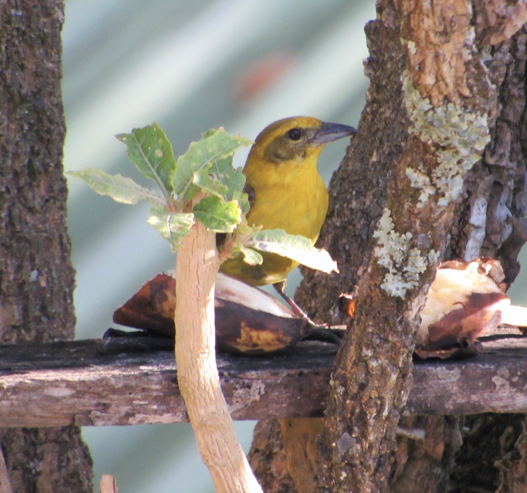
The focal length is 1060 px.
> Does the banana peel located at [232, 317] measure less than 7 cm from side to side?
yes
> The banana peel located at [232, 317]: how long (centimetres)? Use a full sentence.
The estimate for the length of the banana peel located at [232, 317] is 9.6 cm.
